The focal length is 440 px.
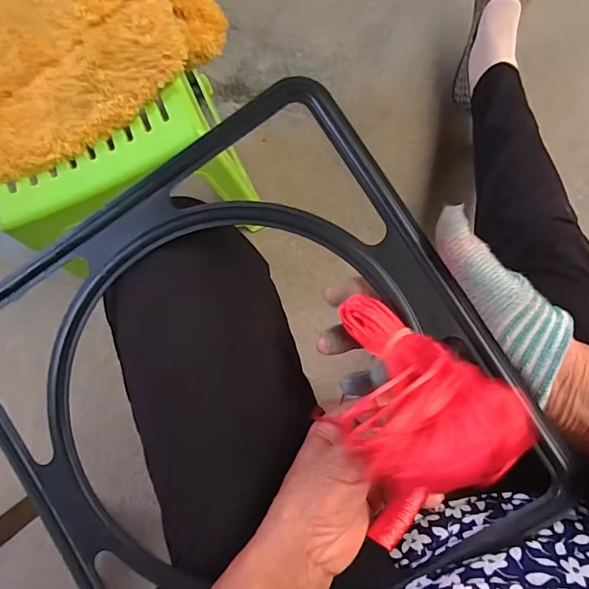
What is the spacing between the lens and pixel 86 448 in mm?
500

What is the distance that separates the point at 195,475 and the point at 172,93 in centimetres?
45.7

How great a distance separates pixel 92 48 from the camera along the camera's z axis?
0.552 metres

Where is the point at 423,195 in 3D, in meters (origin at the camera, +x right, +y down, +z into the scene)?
(0.241, -0.175, 0.826)

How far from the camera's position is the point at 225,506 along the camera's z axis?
11.57 inches

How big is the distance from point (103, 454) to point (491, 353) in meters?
0.454

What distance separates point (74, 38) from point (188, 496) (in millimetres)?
518

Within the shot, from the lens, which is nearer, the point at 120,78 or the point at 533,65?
the point at 120,78

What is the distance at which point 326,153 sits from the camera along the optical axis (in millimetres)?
850

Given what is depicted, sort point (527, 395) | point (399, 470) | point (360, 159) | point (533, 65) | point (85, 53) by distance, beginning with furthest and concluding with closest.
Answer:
point (533, 65)
point (85, 53)
point (360, 159)
point (527, 395)
point (399, 470)

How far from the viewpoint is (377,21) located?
34.38 inches

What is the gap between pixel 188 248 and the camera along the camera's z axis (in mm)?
336

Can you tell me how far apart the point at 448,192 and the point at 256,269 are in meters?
0.537

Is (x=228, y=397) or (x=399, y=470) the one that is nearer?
(x=399, y=470)

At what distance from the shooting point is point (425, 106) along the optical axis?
33.16 inches

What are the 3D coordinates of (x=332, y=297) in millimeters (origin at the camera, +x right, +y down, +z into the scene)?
(27, 4, 295)

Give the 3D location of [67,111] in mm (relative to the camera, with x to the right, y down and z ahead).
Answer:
(-258, -204, 563)

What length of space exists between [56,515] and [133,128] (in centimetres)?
44.8

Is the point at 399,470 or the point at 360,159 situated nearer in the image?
the point at 399,470

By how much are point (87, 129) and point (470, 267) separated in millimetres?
495

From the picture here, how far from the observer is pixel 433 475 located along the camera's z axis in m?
0.200

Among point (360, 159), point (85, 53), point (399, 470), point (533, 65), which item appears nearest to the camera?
point (399, 470)

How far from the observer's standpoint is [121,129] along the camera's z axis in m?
0.581
